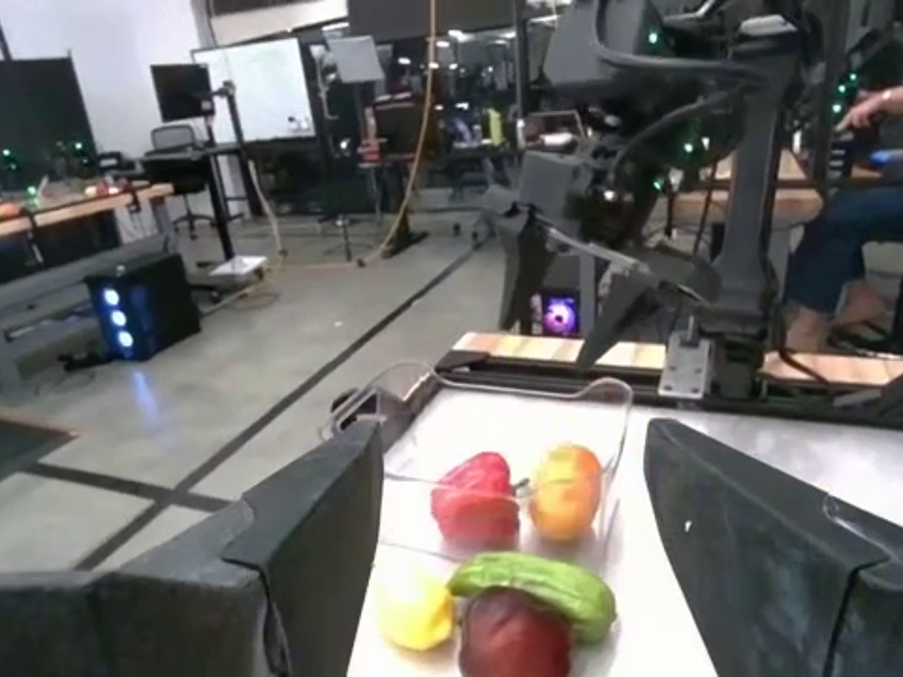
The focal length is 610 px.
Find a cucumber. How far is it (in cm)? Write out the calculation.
Location: (550, 580)
Edge pixels: (467, 562), (617, 618)
Span in pixels = √((617 − 467)² + (618 − 562)²) = 160 px
Physical span ≈ 11.6 cm
Distance from the camera = focal length × physical span ÷ span in pixels = 610 × 11.6 ÷ 160 = 44.2 cm
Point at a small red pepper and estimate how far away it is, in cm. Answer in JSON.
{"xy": [475, 506], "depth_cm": 51.7}
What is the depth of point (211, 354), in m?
3.421
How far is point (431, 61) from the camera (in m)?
4.435
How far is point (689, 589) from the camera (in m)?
0.090
